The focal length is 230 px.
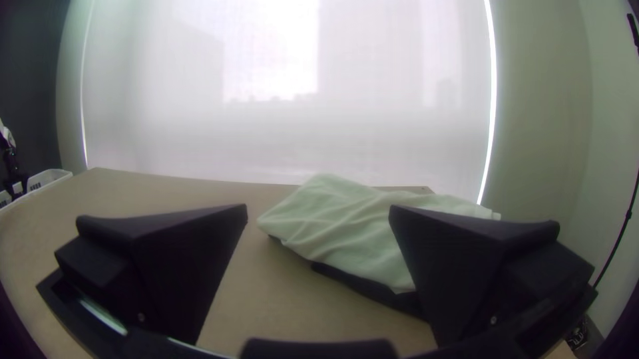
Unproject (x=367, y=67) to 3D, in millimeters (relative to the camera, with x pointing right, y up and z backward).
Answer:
(136, 243, -613)

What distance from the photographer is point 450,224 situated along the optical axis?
6.1cm

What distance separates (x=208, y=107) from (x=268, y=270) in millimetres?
567

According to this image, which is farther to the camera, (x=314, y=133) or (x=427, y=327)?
(x=314, y=133)

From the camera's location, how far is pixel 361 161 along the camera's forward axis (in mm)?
667

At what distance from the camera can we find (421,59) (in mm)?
599

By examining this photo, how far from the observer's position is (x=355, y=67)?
24.20 inches

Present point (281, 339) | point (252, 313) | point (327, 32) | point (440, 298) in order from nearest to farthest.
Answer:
1. point (440, 298)
2. point (281, 339)
3. point (252, 313)
4. point (327, 32)

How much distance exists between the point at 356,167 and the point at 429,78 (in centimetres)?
35.5

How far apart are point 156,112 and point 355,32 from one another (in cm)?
72.1

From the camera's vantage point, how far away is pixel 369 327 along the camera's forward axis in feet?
0.567

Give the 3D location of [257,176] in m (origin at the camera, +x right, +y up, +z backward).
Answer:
(-0.192, -0.075, -0.688)

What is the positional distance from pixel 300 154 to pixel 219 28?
0.483m

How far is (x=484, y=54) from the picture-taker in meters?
0.576

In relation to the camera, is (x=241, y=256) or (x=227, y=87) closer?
(x=241, y=256)

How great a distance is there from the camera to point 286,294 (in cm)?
22.1

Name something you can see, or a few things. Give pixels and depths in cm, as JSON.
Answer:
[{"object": "white cloth", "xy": [340, 229], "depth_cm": 26.1}]

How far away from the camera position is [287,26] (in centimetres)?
59.6
